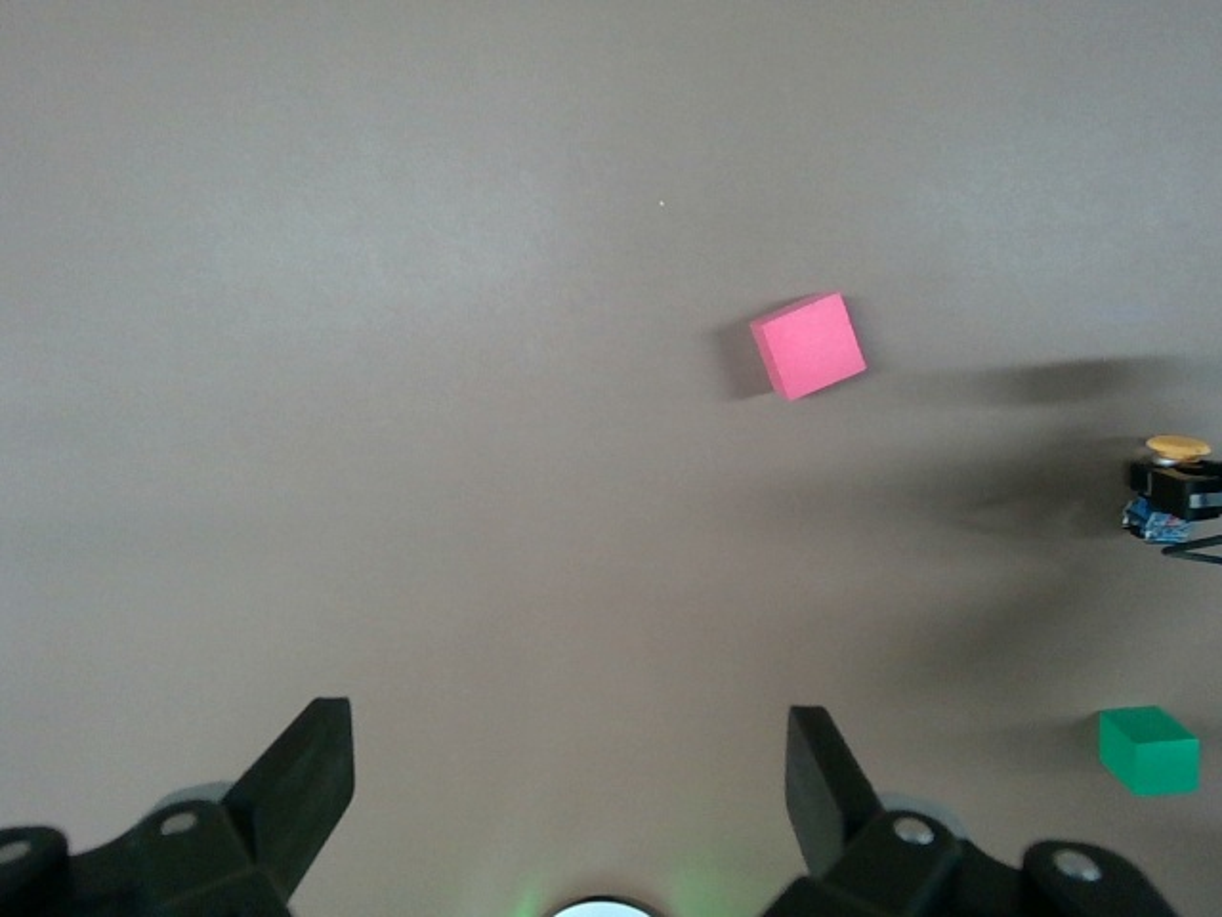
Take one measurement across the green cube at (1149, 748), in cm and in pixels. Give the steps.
True span ~ 7.1 cm
Endpoints: (1149, 707), (1149, 795)
Span in pixels = 795 - 707 = 88 px
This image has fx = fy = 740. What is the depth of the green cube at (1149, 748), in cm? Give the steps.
Distance = focal length * true span / span in pixels = 740 * 7.1 / 88 = 59.7 cm
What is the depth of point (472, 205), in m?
0.57
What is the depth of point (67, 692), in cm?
68.1
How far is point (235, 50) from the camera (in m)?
0.55
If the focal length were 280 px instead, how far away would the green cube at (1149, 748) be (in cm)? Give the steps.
Distance = focal length * true span / span in pixels = 280 * 7.1 / 88 = 22.6 cm
